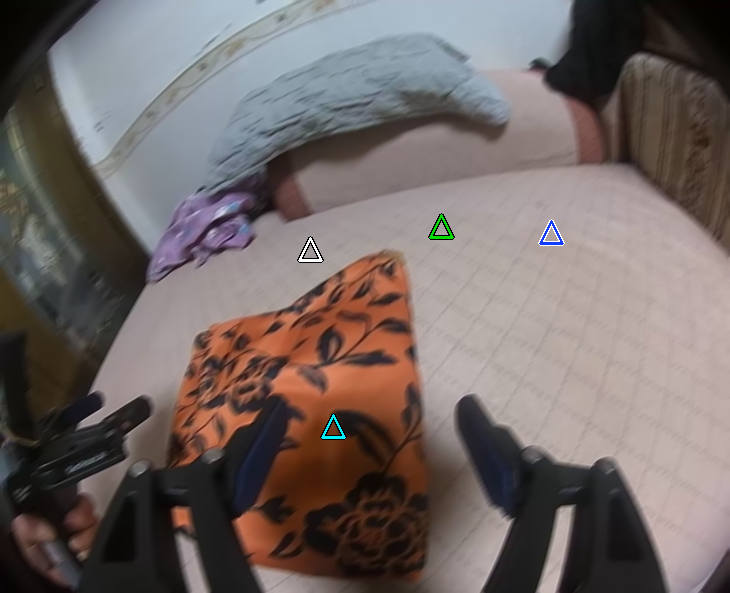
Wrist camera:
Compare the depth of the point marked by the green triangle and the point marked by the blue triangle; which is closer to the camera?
The point marked by the blue triangle.
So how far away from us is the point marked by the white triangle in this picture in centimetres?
44.9 centimetres.
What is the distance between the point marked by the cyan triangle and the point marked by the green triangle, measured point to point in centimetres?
32.1 centimetres.
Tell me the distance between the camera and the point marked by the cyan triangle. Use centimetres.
17.0 centimetres.
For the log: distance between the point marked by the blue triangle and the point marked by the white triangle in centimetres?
37.1 centimetres.
